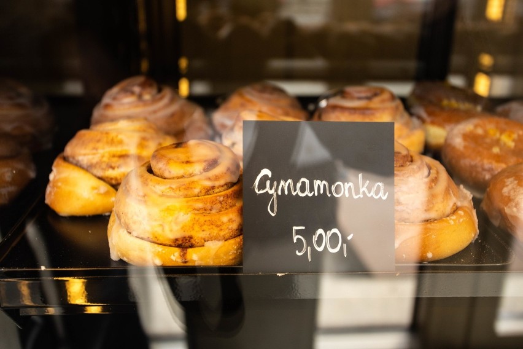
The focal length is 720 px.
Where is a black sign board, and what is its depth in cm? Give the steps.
Location: (318, 197)
Edge pixels: (294, 272), (341, 122)
Size in pixels = √((341 − 294)² + (272 − 122)²) = 157 px
True size ≈ 9.8 cm
Distance from the camera = focal length × true size / size in pixels = 720 × 9.8 / 157 = 44.9 cm
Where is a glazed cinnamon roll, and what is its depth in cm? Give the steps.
Location: (180, 209)
Edge pixels: (111, 252), (239, 172)
Size in pixels = √((239 − 111)² + (252 − 172)²) = 151 px
True size ≈ 9.9 cm
Distance from the camera = focal length × true size / size in pixels = 720 × 9.9 / 151 = 47.2 cm
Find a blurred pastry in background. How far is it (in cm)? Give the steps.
Location: (99, 165)
Edge pixels: (49, 206), (152, 123)
Size in pixels = √((152 − 49)² + (206 − 123)²) = 132 px
True size ≈ 10.2 cm
Distance from the camera = focal length × true size / size in pixels = 720 × 10.2 / 132 = 55.6 cm
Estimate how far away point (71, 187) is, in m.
0.553
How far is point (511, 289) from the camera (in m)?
0.475
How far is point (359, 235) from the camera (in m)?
0.453
